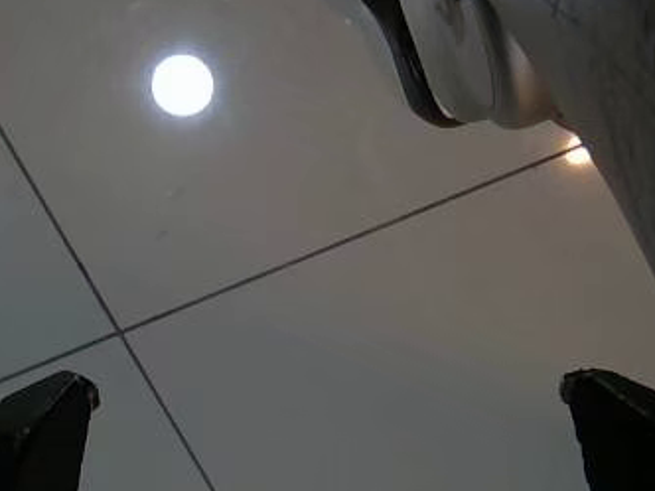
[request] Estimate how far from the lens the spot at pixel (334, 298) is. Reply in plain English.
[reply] 66.9 cm, roughly.
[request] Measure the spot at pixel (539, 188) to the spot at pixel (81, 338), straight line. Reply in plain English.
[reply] Best guess: 39.7 cm.
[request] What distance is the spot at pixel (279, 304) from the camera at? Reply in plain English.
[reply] Depth: 66.5 cm.
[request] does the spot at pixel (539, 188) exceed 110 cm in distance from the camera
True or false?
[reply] False
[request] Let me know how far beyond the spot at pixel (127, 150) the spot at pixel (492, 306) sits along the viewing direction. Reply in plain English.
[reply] Around 9.8 cm, I think.
